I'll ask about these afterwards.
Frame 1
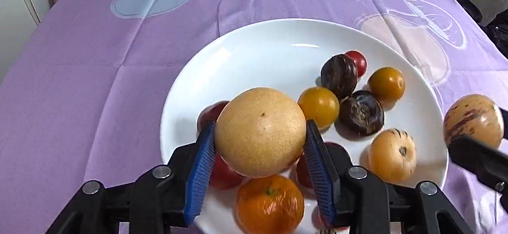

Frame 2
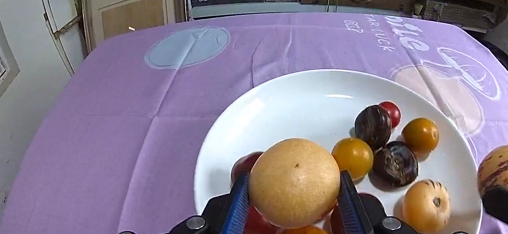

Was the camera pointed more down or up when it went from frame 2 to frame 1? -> down
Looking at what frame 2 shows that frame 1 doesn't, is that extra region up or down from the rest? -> up
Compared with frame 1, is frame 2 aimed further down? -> no
